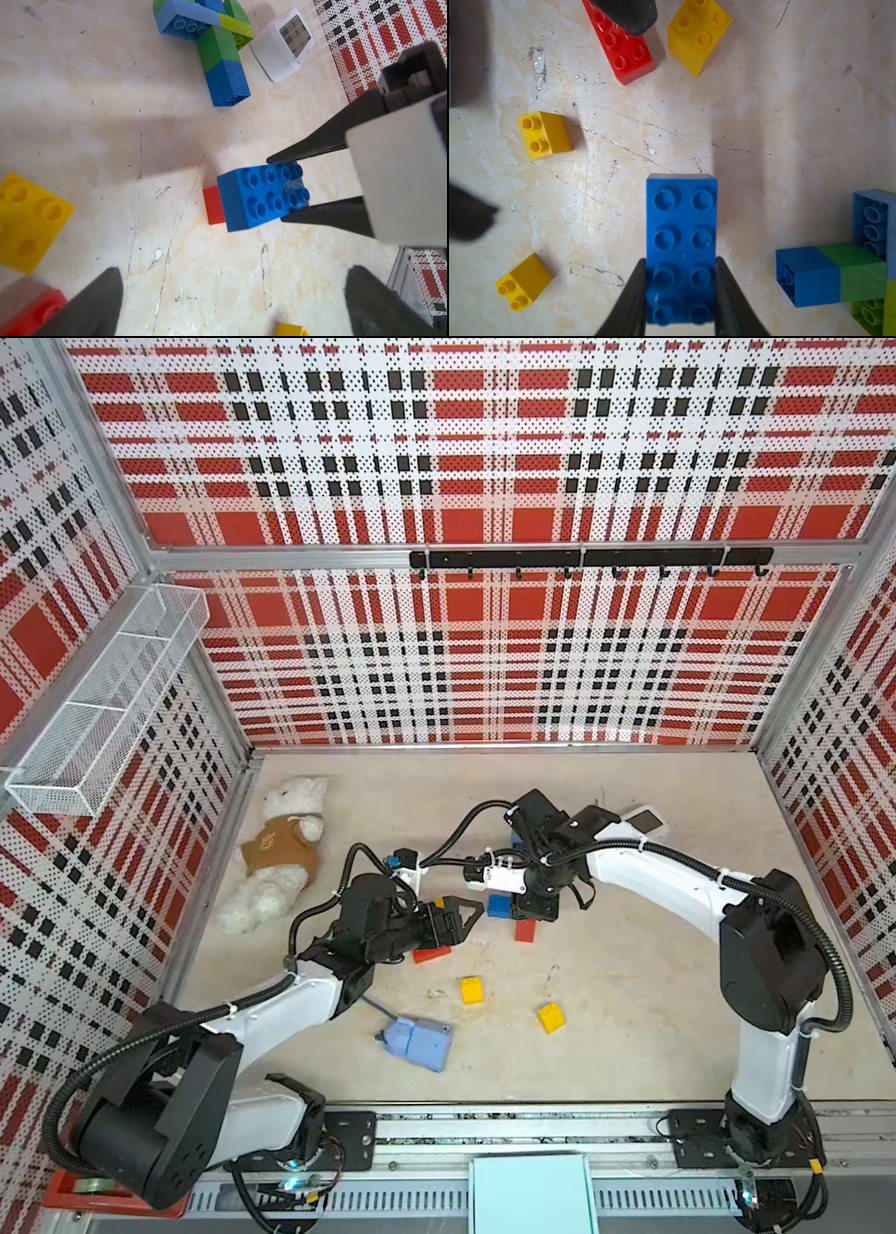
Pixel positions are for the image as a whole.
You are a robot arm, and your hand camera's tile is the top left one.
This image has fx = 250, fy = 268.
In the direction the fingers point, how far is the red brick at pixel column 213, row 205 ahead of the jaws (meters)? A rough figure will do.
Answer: Roughly 0.12 meters ahead of the tips.
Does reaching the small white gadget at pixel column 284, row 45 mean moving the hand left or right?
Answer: From what I can see, right.
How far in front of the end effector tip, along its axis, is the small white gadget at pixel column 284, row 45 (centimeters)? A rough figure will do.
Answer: The small white gadget at pixel column 284, row 45: 31 centimeters.
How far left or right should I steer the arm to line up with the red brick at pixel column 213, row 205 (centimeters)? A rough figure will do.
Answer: From here, 2 centimeters left.
